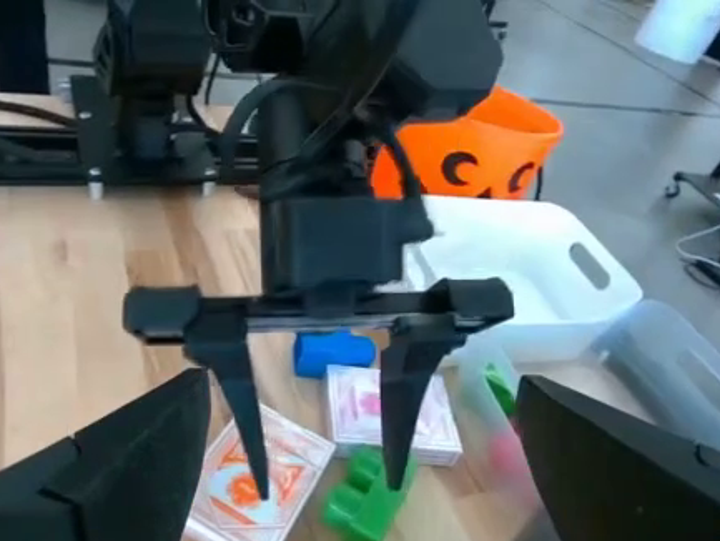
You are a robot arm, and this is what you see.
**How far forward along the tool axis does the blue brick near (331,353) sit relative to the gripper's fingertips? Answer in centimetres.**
26.0 centimetres ahead.

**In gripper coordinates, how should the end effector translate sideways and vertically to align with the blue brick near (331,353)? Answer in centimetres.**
You'd move 0.1 centimetres right and 11.8 centimetres down.

